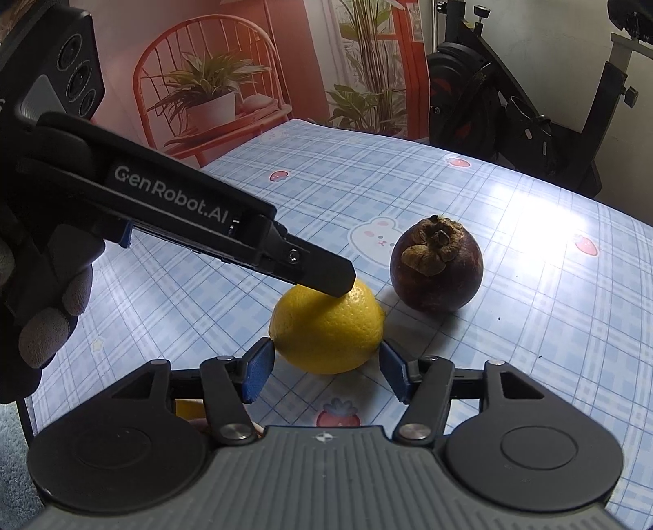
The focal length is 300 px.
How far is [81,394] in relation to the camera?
7.59 inches

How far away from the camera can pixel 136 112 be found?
632 millimetres

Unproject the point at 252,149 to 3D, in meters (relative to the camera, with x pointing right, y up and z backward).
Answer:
(-0.120, 0.202, -0.475)

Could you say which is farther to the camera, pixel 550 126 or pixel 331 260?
pixel 550 126

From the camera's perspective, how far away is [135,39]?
499 millimetres

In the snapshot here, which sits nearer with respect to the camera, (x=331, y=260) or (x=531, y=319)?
(x=331, y=260)

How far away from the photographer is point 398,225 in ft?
0.860

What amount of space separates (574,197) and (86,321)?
558 millimetres

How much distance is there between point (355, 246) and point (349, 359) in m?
0.136

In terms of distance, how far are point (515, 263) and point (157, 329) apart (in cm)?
30.0

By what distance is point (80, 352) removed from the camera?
229 millimetres

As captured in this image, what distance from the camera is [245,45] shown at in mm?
640

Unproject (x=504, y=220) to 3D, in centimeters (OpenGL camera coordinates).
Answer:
(16.5, 4.4, -24.1)

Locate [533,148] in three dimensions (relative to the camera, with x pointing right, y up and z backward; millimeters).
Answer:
(625, 360, -696)

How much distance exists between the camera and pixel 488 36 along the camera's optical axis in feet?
2.697

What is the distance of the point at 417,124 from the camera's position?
98.5 cm

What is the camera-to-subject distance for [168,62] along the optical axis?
0.584 m

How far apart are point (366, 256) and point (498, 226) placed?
124mm

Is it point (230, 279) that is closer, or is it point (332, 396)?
point (332, 396)

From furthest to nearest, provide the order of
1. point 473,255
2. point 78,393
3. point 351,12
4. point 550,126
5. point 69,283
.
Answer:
point 351,12 > point 550,126 > point 78,393 > point 473,255 > point 69,283

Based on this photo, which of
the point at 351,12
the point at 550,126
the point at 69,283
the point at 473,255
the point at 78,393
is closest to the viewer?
the point at 69,283

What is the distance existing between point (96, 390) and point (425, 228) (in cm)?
28.8

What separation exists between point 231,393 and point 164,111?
857 mm
